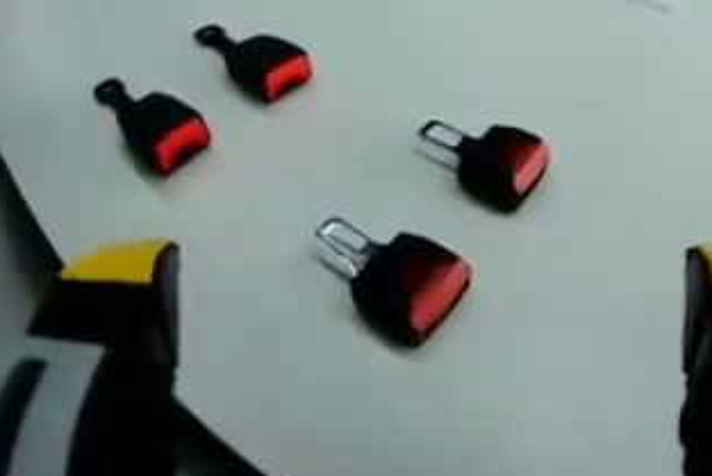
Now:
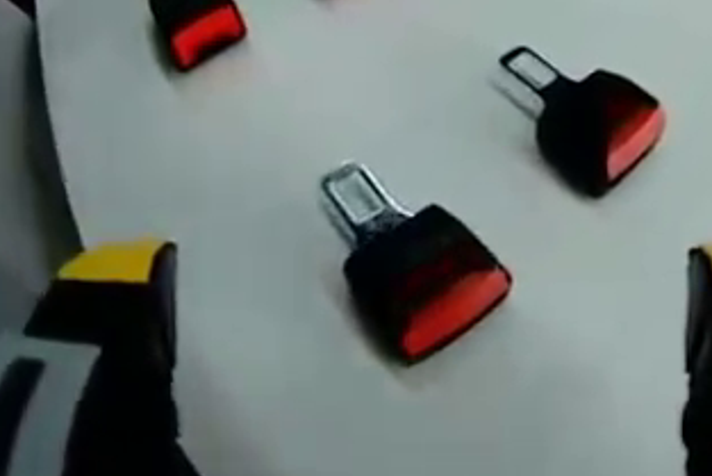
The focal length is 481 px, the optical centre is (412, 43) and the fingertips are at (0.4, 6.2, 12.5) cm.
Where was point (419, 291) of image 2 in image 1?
[412, 286]
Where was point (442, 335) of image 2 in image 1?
[435, 317]
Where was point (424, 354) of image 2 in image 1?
[425, 333]
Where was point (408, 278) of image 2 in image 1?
[402, 279]
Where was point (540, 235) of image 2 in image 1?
[478, 244]
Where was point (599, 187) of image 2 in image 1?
[511, 205]
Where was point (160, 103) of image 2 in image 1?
[148, 203]
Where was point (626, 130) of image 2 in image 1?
[522, 163]
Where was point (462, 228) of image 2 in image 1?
[429, 241]
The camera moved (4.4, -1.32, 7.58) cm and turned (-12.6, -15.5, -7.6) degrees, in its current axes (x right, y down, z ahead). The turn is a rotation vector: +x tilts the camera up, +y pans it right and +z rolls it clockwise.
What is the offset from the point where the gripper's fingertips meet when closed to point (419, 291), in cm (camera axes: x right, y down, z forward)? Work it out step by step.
Same point in image 1: (412, 286)
Lens distortion: large, but it has little effect on this depth
Corrected for the turn = (412, 286) rotated by (12.6, 15.5, 7.6) degrees = (516, 176)
Disparity in y = 176 - 291 = -115 px
Pixels from centre = 176 - 43 = 133 px
Depth = (focal length * move down - pixels from centre * move ahead) / disparity = (481 * (-1.32) - 133 * 7.58) / (-115) = (-634.92 - 1008.14) / (-115) = -1643.06 / (-115) = 14.3 cm
Right of the camera: about 0.3 cm
Down from the camera: about 8.1 cm
Offset = (right, down, depth) - fingertips = (0.3, 8.1, 14.3) - (0.4, 6.2, 12.5) = (-0.1, 1.9, 1.8) cm
Would the fingertips close on that exact spot? no
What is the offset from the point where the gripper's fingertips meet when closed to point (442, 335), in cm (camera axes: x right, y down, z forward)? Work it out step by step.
Same point in image 1: (435, 317)
Lens distortion: large, but it has little effect on this depth
Corrected for the turn = (435, 317) rotated by (12.6, 15.5, 7.6) degrees = (533, 207)
Disparity in y = 207 - 335 = -128 px
Pixels from centre = 207 - 43 = 164 px
Depth = (focal length * move down - pixels from centre * move ahead) / disparity = (481 * (-1.32) - 164 * 7.58) / (-128) = (-634.92 - 1243.12) / (-128) = -1878.04 / (-128) = 14.7 cm
Right of the camera: about 1.1 cm
Down from the camera: about 10.3 cm
Offset = (right, down, depth) - fingertips = (1.1, 10.3, 14.7) - (0.4, 6.2, 12.5) = (0.7, 4.1, 2.2) cm
Would the fingertips close on that exact spot? no
